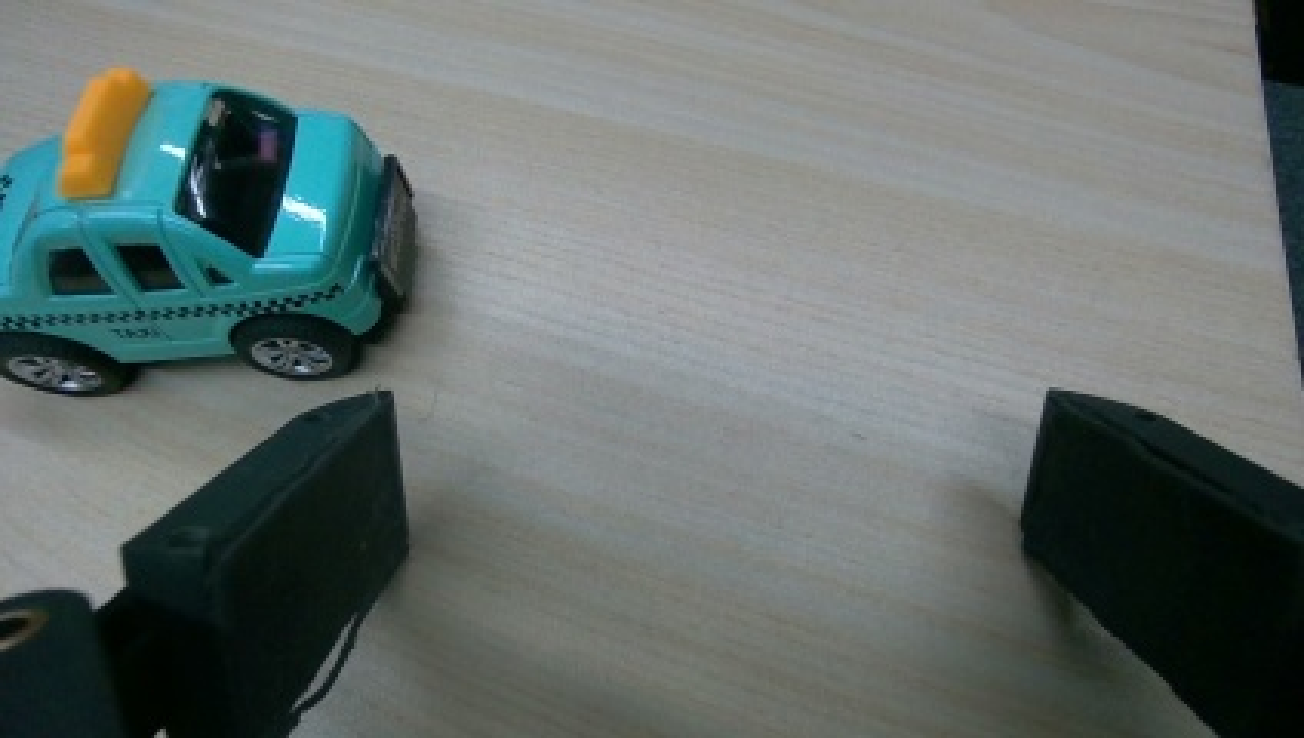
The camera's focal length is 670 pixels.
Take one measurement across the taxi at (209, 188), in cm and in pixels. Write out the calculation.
True size ≈ 3.9 cm
Edge pixels: (209, 84), (209, 355)
Size in the image = 355 - 84 = 271 px
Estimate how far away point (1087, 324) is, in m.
0.113
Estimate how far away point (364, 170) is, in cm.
10.3
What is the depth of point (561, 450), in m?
0.104
